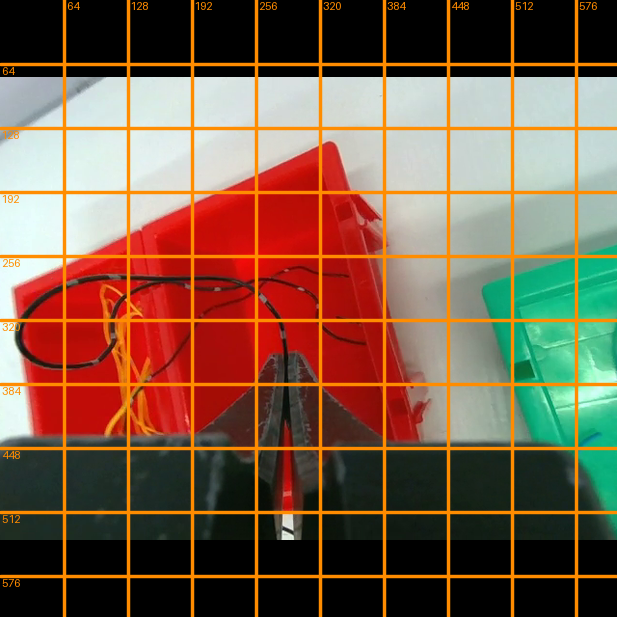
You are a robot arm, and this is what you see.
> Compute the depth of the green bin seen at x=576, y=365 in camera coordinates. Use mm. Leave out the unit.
215
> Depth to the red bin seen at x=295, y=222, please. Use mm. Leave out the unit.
245
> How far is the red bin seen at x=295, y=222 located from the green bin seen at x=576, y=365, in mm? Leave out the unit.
167
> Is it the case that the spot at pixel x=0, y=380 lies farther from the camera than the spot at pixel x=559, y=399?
yes
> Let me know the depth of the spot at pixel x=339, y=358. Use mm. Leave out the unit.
264
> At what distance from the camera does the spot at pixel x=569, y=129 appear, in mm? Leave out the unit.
226
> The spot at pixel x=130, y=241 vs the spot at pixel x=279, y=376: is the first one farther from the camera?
yes
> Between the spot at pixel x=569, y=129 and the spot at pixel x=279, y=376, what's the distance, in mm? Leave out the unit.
216
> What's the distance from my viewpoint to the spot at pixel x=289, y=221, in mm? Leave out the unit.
243
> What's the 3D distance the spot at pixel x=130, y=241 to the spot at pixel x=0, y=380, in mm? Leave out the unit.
284
